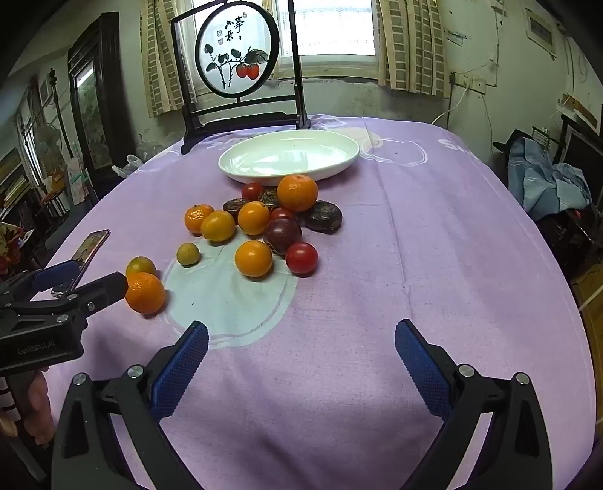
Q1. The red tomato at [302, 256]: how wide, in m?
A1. 0.030 m

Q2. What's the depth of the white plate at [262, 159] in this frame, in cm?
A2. 42.9 cm

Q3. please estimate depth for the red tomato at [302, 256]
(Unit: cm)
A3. 21.0 cm

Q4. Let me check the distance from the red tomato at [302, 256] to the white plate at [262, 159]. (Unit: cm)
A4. 30.3 cm

